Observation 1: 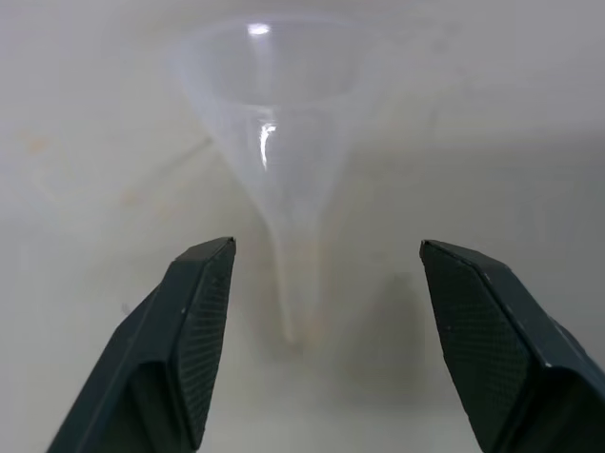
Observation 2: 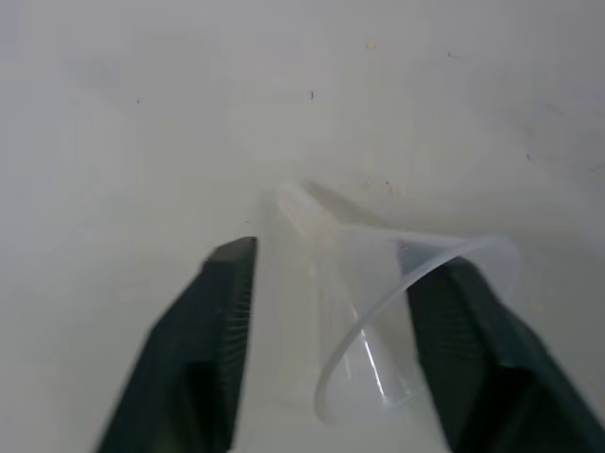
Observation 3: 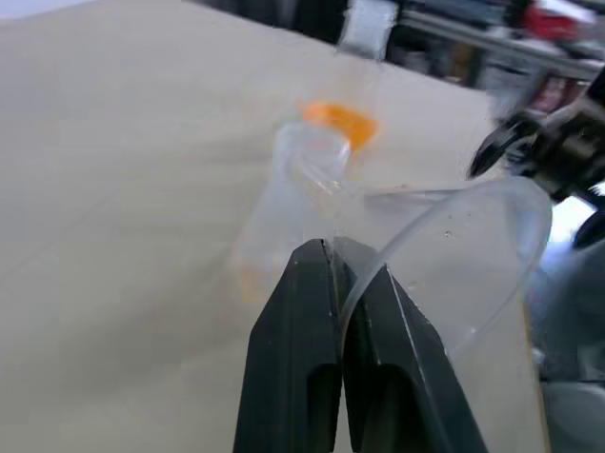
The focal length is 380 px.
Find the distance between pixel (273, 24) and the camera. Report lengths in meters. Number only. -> 0.880
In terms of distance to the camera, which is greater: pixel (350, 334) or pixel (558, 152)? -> pixel (558, 152)
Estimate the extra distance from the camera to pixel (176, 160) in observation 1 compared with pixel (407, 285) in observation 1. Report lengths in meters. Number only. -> 0.031
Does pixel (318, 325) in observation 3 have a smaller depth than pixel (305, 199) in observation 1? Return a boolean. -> true
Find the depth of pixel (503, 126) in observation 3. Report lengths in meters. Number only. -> 0.295
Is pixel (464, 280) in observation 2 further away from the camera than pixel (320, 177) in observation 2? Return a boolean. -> false
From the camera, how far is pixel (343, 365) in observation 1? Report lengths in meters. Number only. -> 0.093
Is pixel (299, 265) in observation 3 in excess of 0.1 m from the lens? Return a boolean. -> false
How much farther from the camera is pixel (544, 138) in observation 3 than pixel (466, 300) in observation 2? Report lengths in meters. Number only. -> 0.220
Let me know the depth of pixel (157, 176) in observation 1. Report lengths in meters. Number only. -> 0.131
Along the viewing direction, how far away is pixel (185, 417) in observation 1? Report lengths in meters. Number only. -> 0.063
